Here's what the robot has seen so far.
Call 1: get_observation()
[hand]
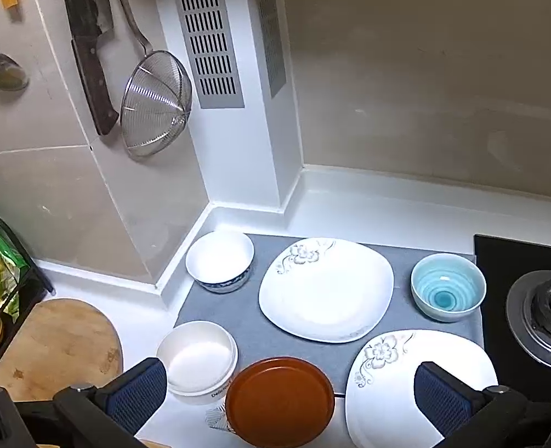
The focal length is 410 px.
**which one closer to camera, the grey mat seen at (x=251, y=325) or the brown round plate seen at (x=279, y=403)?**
brown round plate

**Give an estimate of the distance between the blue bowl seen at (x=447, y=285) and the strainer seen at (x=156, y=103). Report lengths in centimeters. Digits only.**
52.9

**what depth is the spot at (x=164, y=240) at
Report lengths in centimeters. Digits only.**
68.1

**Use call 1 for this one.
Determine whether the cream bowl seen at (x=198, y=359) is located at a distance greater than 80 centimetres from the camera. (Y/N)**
N

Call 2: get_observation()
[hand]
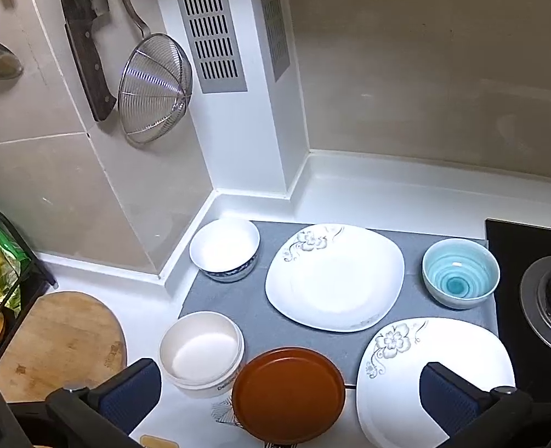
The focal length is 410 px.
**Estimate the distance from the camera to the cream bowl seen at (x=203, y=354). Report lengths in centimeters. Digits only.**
57.0

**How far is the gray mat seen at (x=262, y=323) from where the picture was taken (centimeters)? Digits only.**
61.0

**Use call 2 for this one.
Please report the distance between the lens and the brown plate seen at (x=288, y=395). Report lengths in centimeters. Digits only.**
50.7

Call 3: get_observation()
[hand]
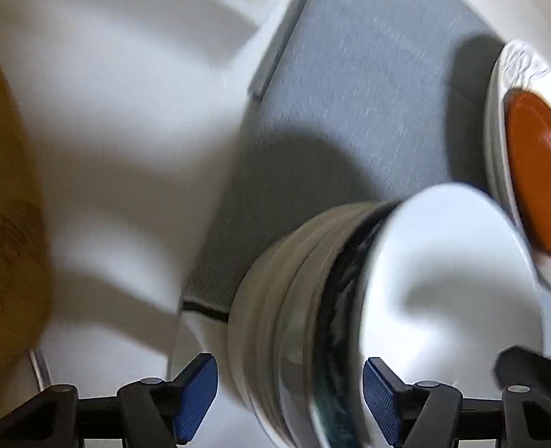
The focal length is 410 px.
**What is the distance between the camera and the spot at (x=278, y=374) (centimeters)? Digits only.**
12.3

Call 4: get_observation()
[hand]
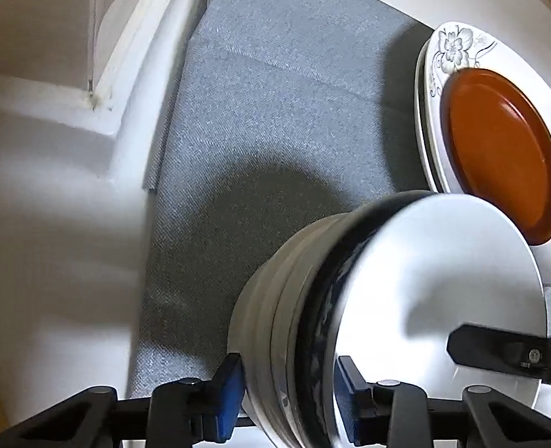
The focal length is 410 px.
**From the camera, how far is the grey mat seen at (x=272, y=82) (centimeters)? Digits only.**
23.3

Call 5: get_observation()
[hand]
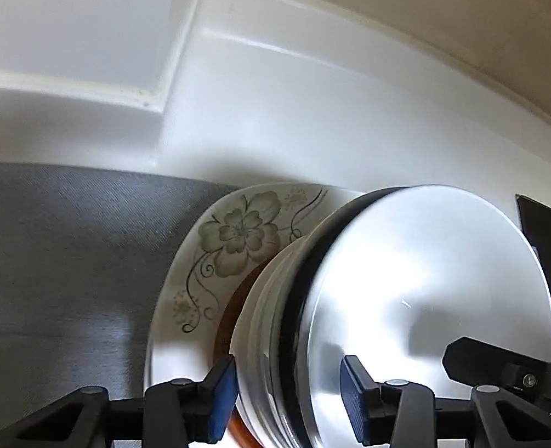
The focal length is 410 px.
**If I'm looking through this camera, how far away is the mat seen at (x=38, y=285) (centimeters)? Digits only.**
20.1

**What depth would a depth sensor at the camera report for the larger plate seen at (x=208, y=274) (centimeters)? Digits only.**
21.2

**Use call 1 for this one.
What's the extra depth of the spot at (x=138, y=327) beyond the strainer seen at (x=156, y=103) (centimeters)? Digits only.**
14.4

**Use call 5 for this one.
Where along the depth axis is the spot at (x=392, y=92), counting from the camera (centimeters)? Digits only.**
36.0

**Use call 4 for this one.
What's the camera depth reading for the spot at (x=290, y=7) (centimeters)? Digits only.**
24.9

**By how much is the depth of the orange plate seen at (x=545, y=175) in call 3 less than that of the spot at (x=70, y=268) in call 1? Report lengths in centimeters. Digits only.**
41.5

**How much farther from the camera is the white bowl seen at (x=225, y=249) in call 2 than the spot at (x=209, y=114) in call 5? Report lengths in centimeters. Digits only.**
37.9

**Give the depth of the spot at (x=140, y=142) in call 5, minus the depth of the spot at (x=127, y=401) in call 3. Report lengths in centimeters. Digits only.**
16.8

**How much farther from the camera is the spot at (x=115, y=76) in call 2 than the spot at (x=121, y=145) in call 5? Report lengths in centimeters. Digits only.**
22.3

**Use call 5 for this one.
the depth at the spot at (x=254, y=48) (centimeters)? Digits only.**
32.8

